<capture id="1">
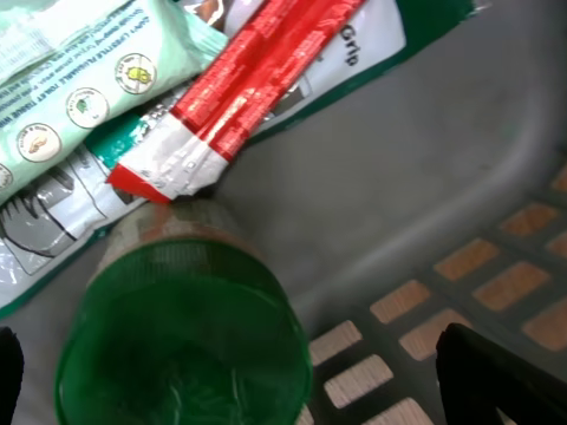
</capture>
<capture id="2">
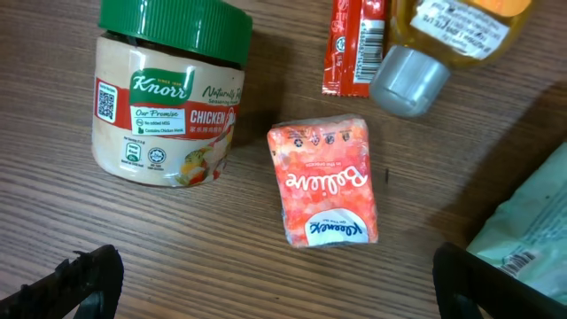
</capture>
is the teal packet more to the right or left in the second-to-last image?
Left.
